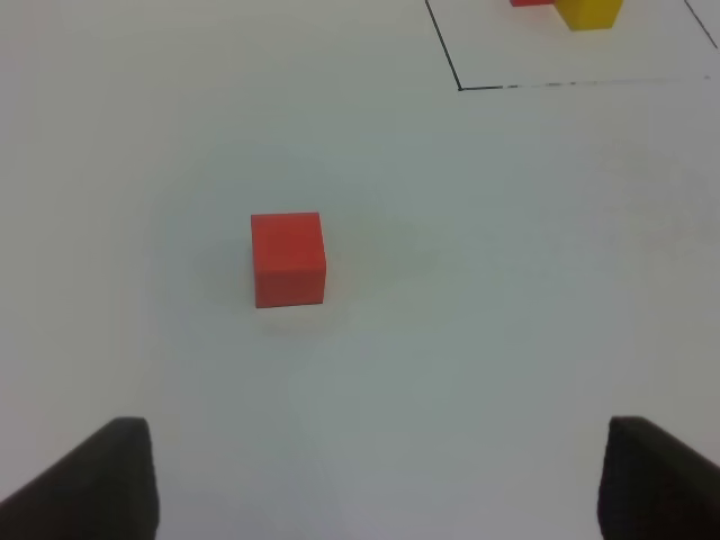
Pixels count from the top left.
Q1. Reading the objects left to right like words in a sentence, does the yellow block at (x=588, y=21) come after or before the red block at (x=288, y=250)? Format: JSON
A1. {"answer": "after"}

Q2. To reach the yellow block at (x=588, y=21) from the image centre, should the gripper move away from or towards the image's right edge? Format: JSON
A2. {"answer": "towards"}

